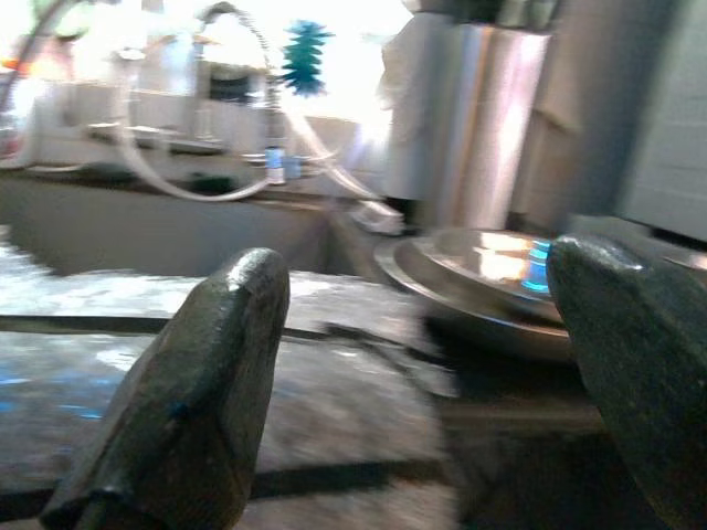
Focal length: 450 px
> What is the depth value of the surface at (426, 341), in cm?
It's roughly 23 cm from the lens.
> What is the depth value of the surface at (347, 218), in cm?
It's roughly 56 cm from the lens.
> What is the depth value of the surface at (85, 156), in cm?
It's roughly 65 cm from the lens.
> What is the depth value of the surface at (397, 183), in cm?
It's roughly 58 cm from the lens.
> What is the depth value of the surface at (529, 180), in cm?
It's roughly 52 cm from the lens.
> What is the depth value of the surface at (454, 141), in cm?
It's roughly 47 cm from the lens.
